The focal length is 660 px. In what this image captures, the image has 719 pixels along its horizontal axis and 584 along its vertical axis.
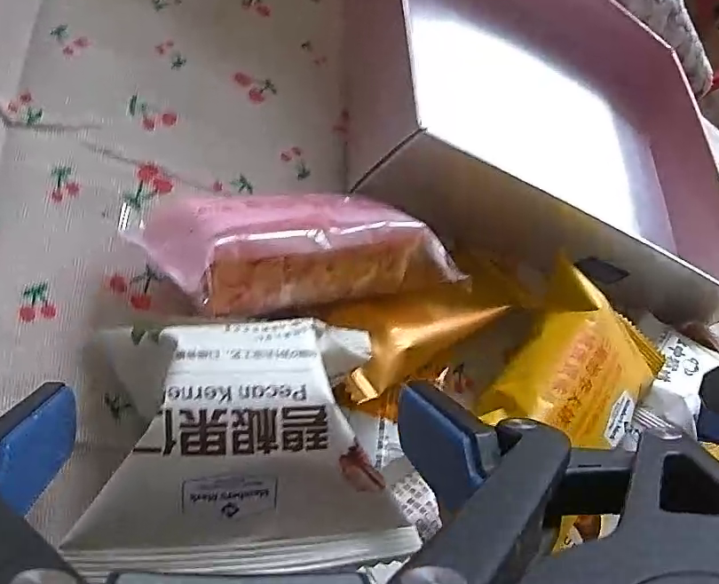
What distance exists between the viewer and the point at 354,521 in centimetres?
14.4

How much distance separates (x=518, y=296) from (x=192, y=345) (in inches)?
6.14

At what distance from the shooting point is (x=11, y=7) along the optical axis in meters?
0.194

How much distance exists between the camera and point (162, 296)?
0.192 meters

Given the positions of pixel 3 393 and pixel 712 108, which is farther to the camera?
pixel 712 108

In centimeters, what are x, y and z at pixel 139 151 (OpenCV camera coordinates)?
(-7.1, -4.6, 20.5)

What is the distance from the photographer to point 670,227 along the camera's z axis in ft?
1.277

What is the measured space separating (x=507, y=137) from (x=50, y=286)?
230 millimetres

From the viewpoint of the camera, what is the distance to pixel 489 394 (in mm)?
226

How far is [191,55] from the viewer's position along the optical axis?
0.231m

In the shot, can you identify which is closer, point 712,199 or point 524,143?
point 524,143

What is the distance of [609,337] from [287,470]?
0.473 feet

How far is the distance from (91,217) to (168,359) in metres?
0.068

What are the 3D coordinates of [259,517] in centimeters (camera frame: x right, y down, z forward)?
(-2.0, 4.9, 13.7)

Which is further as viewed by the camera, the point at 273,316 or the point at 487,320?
the point at 487,320

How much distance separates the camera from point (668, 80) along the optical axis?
41.0 cm

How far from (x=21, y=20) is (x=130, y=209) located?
0.270 feet

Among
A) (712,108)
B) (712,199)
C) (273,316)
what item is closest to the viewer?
(273,316)

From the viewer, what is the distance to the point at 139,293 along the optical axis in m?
0.188

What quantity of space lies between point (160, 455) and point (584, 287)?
17.3 centimetres

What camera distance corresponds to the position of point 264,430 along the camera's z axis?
0.136m

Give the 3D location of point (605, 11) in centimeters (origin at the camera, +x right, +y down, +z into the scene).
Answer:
(16.8, -17.5, 38.4)

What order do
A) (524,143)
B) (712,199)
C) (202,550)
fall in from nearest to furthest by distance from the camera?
(202,550) → (524,143) → (712,199)
